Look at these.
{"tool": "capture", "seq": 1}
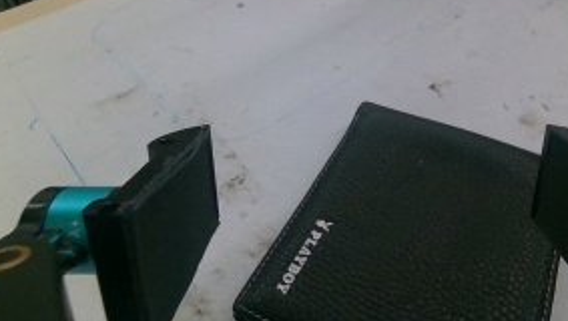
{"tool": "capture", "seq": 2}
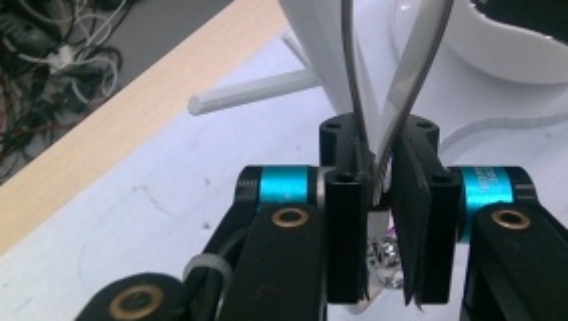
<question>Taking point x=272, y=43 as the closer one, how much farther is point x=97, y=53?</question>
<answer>0.996 m.</answer>
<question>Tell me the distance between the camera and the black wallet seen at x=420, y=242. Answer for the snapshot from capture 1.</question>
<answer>0.159 m from the camera.</answer>
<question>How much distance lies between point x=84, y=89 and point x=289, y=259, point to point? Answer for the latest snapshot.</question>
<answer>I'd say 1.393 m.</answer>
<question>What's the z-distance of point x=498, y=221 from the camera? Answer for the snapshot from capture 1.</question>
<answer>I'd estimate 0.159 m.</answer>
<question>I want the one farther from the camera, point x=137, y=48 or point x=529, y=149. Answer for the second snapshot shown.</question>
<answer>Point x=137, y=48 is further.</answer>
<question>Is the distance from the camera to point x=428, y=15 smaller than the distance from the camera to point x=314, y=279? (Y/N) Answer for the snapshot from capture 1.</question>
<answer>N</answer>
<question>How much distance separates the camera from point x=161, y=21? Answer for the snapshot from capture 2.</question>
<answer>Roughly 1.312 m from the viewpoint.</answer>
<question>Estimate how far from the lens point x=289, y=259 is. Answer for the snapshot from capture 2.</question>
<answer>It's about 0.065 m away.</answer>
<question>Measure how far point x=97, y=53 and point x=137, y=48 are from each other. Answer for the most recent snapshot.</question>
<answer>It's about 0.131 m.</answer>
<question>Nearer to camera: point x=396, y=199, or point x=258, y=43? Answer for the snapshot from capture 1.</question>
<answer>It's point x=396, y=199.</answer>
